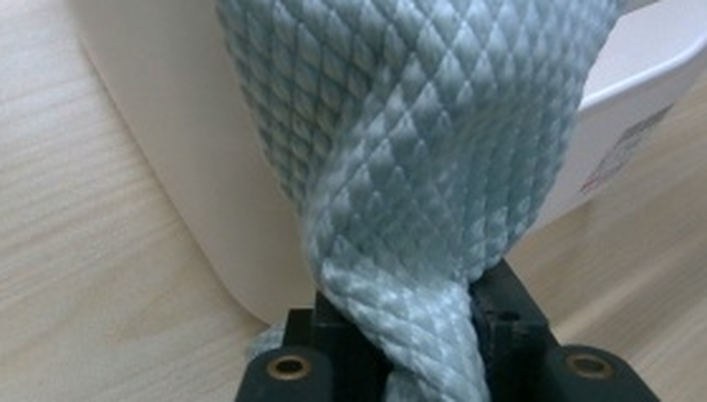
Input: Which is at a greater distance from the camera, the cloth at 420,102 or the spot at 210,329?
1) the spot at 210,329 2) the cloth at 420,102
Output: 1
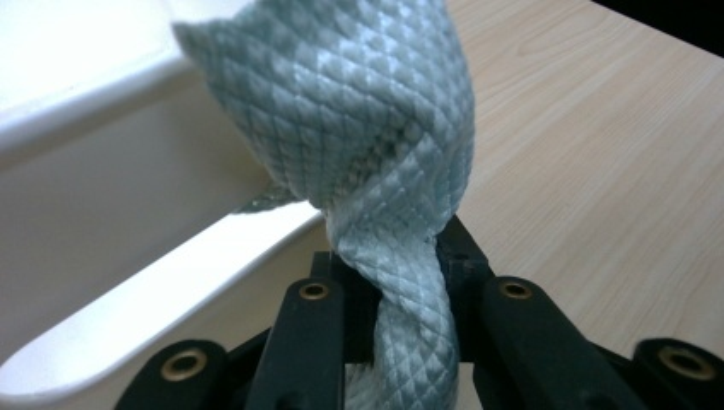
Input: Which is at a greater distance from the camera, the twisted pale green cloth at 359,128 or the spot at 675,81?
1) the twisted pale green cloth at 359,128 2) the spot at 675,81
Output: 2
